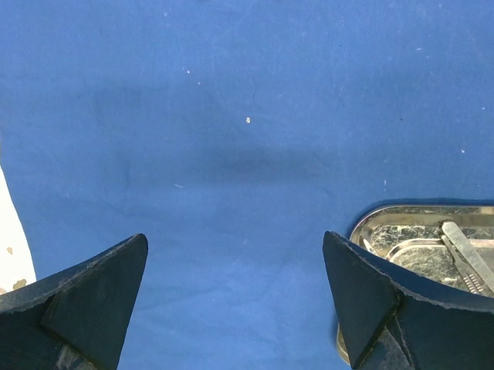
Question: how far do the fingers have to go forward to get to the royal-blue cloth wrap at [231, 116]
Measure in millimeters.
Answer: About 103 mm

